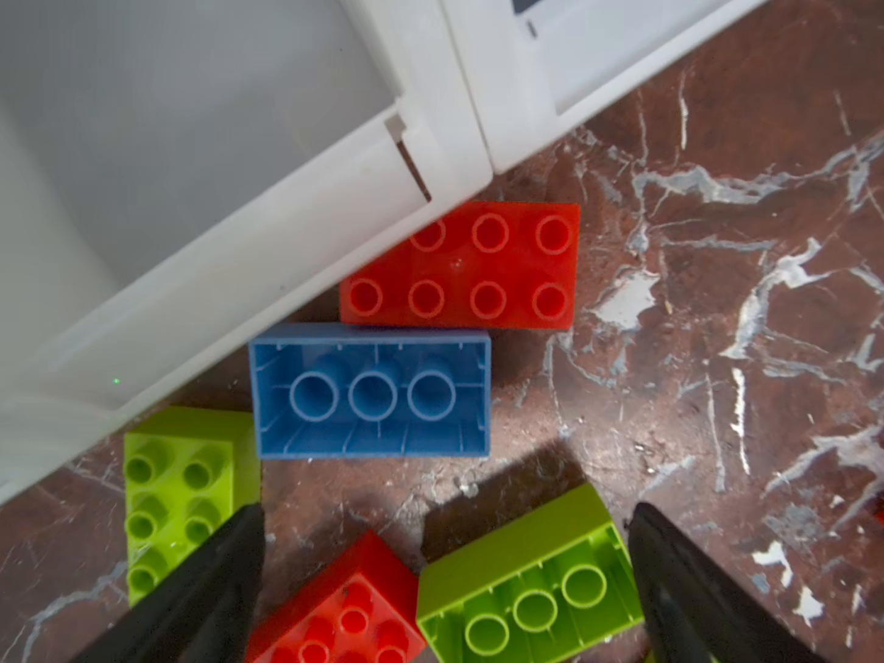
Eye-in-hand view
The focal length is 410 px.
Query: In the image, should the red brick at (337, 609) move up or down to reach the upturned blue brick at (369, 390)?
Result: Up
Query: Answer right or left: where is the upturned green brick at (528, 584) relative to the red brick at (337, 609) in the photo?
Result: Right
Query: As seen in the frame, on which horizontal side of the upturned blue brick at (369, 390) are the fingertips?
Result: Right
Query: To steer the gripper away from the upturned green brick at (528, 584), which vertical direction in the image is correct?
Result: Up
